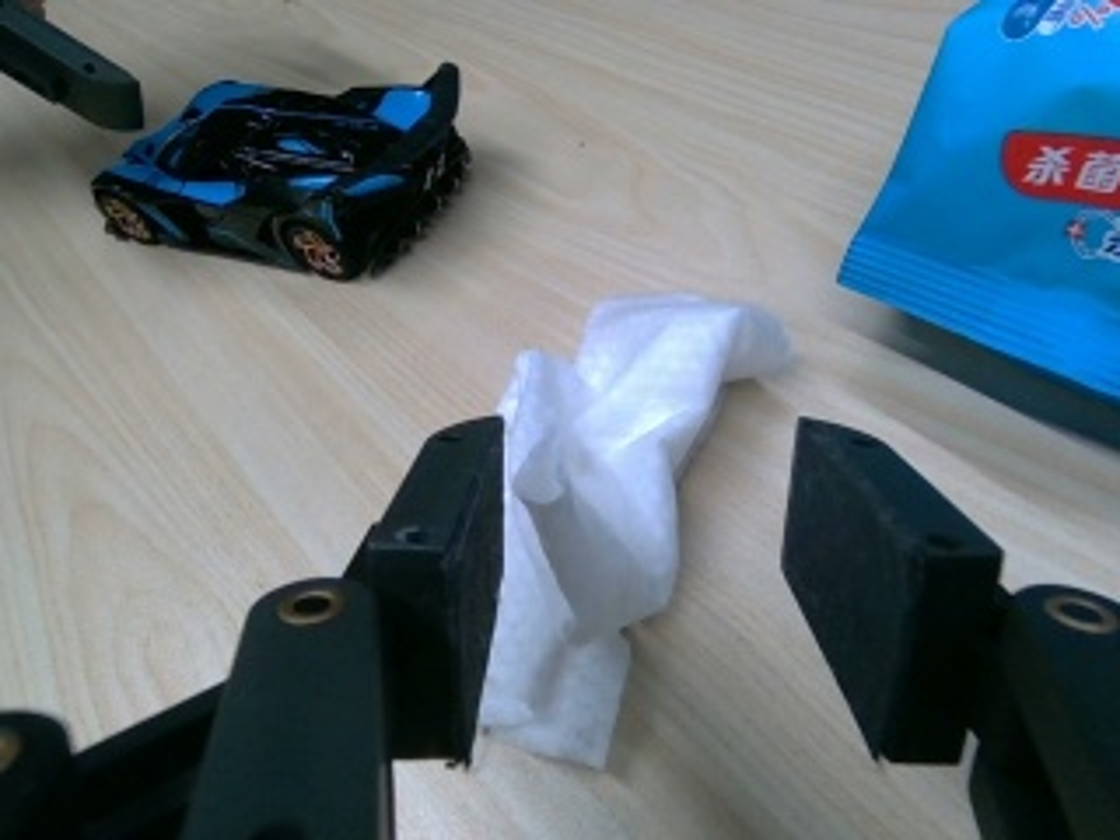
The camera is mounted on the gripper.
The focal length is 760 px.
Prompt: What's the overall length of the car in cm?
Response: 12.6

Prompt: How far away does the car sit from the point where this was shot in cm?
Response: 22.4

